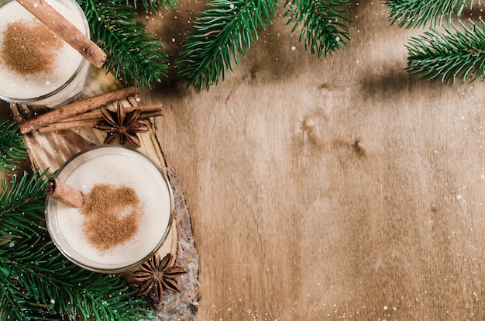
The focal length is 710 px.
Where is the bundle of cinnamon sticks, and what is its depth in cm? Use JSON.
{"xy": [85, 113], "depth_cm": 46.8}
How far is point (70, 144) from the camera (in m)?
0.468
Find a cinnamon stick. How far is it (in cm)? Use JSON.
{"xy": [87, 122], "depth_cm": 46.9}
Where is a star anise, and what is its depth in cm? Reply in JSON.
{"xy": [121, 125], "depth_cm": 45.8}
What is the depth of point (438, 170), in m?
0.494
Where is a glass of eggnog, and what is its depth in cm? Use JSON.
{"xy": [111, 208], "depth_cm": 44.1}
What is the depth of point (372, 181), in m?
0.493
